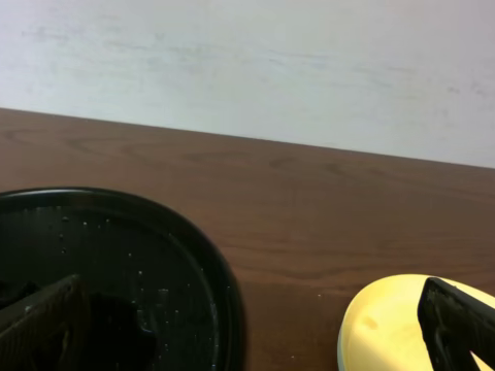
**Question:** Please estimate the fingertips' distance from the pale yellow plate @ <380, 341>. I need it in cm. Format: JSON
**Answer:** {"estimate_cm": 22.8}

